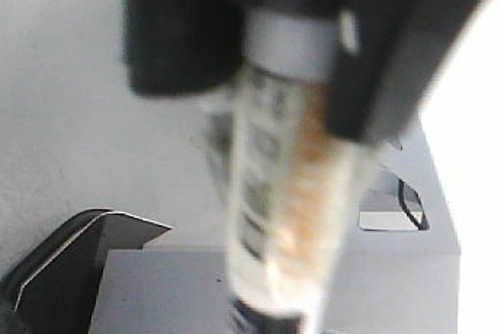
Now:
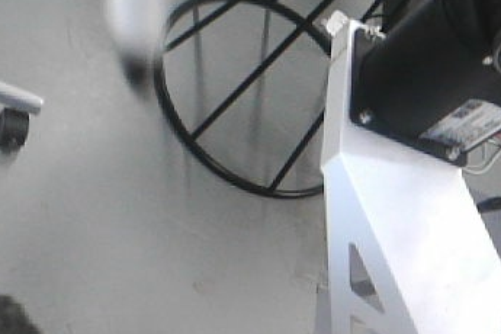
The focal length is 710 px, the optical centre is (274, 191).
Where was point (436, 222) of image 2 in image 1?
[467, 51]
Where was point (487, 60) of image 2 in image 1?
out of view
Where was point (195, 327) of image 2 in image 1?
[190, 181]
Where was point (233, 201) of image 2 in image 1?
hidden
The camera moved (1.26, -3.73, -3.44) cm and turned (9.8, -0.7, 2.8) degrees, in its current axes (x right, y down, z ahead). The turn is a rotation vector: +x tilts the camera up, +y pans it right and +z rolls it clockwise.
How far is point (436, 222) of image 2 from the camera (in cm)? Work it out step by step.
In image 1: (467, 51)
Lens distortion: small
Without the rotation = (467, 51) rotated by (-9.8, 0.7, -2.8) degrees = (468, 165)
Shift in y = 165 - 222 = -57 px
Pixels from centre = 165 - 191 = -26 px
Depth = (focal length * move down - pixels from centre * move ahead) / shift = (710 * (-3.73) - (-26) * (-3.44)) / (-57) = (-2648.3 - 89.44) / (-57) = -2737.74 / (-57) = 48.0 cm
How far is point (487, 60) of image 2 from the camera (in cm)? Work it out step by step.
In image 1: out of view, so can't triangulate
Estimated depth ~ 40.1 cm
